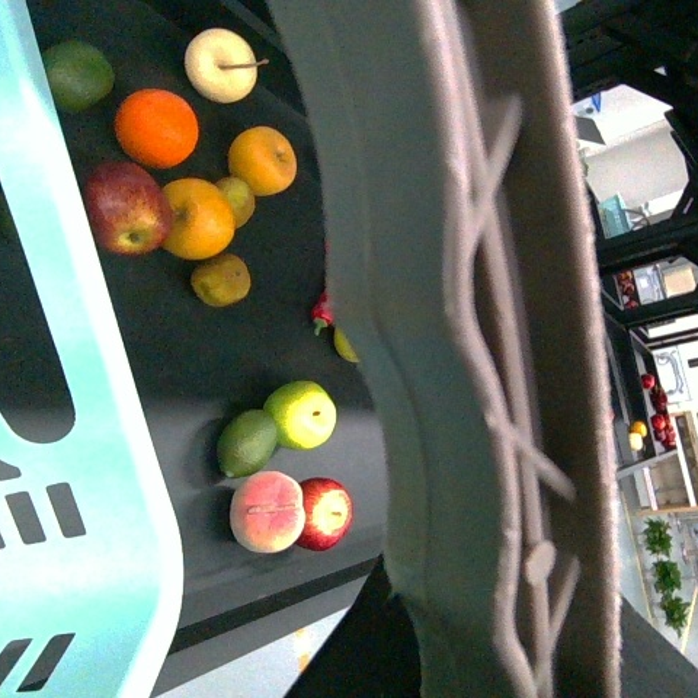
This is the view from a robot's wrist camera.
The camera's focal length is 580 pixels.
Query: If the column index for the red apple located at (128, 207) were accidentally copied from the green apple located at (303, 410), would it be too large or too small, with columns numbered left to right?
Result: too large
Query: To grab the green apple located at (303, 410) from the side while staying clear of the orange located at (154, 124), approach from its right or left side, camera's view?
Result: right
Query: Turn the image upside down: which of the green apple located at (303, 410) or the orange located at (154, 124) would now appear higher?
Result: the green apple
